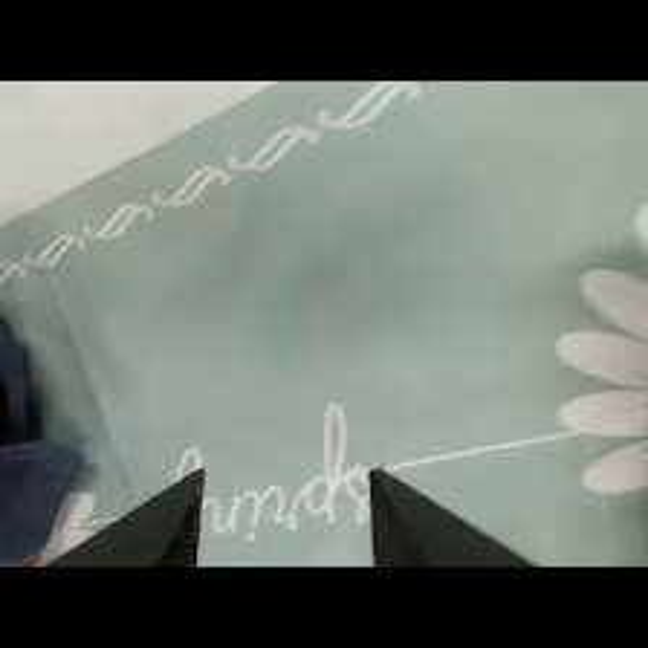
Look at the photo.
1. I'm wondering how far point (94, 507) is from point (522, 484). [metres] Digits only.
0.185
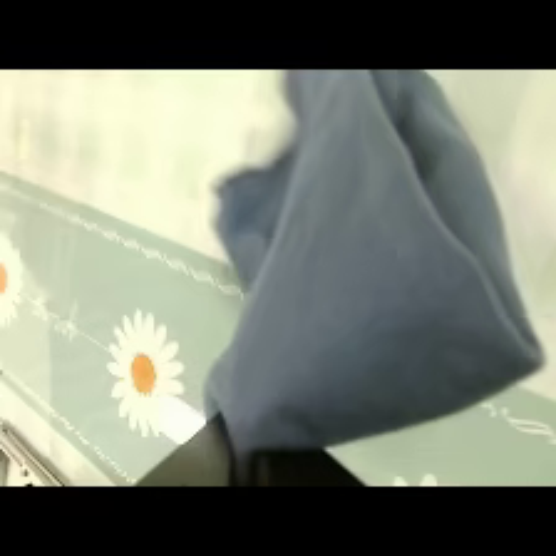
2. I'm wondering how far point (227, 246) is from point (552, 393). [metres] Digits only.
0.257
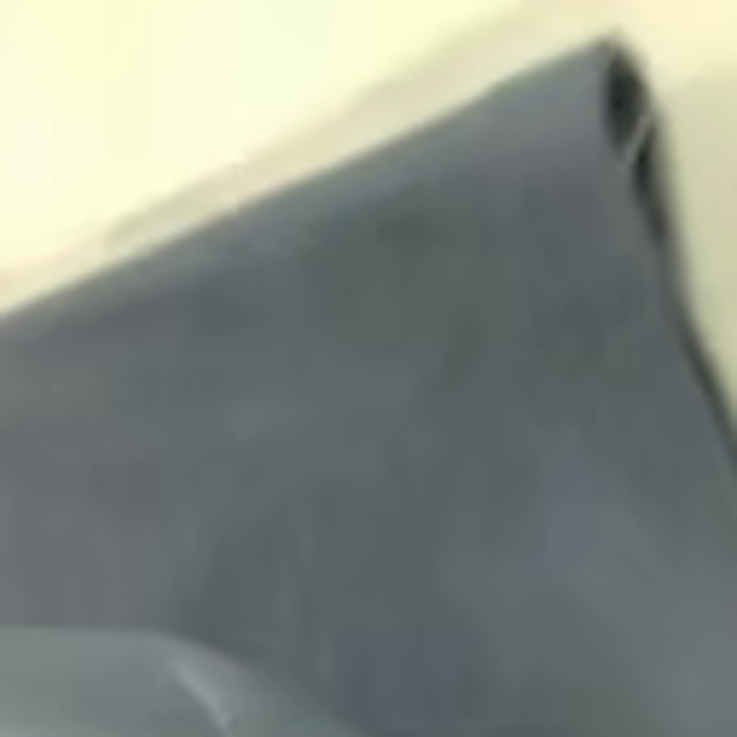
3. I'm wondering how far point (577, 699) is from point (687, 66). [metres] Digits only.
0.101
